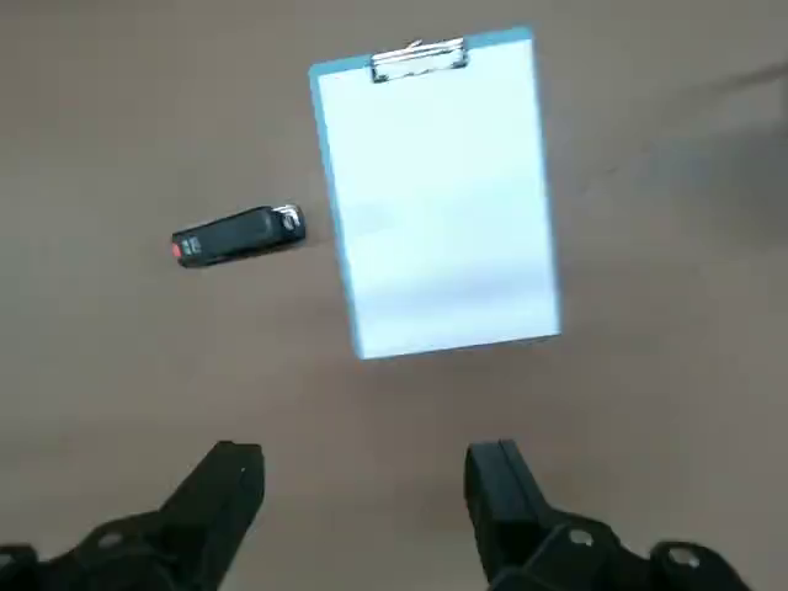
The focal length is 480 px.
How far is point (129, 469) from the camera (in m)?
0.56
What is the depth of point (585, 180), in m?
0.48
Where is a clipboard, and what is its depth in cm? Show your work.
Position in the image: (431, 126)
Opposite edges: (418, 42), (460, 346)
Apparent size = sqrt((460 - 418)^2 + (346 - 42)^2) = 307 px
Actual size ≈ 31.1 cm
Depth = focal length * actual size / apparent size = 480 * 31.1 / 307 = 48.6 cm
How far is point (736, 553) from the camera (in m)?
0.54
